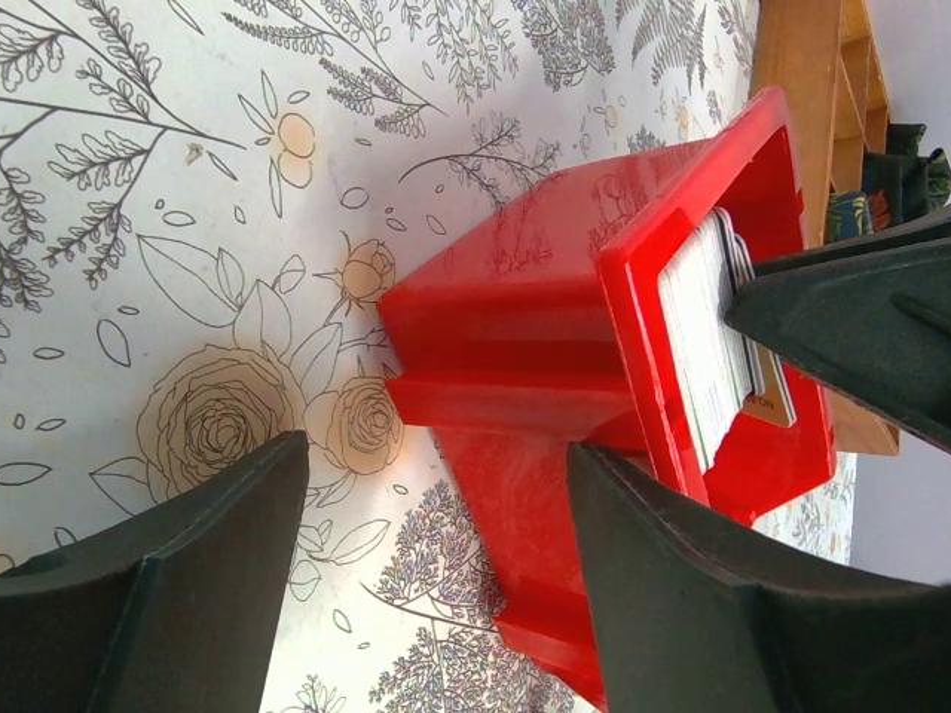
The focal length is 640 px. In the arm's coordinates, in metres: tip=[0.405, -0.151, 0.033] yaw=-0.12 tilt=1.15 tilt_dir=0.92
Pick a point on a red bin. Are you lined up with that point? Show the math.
Red bin: pixel (525, 318)
Going straight down, the gripper lands at: (361, 436)
Offset right in the picture ≈ 0.002 m
Offset up in the picture ≈ 0.028 m
Picture right, in the arm's axes = (cos(yaw), sin(yaw)) = (cos(-0.12), sin(-0.12)) = (0.993, -0.120)
Picture up, in the arm's axes = (-sin(yaw), cos(yaw)) = (0.120, 0.993)
Move = offset right × picture right + offset up × picture up = 0.002 × (0.993, -0.120) + 0.028 × (0.120, 0.993) = (0.005, 0.028) m
Goal = tip + move = (0.405, -0.151) + (0.005, 0.028) = (0.410, -0.123) m
Distance to move = √(0.005² + 0.028²) = 0.028 m
Lined up (within 0.02 m)? 0.028 ≥ 0.02, so no
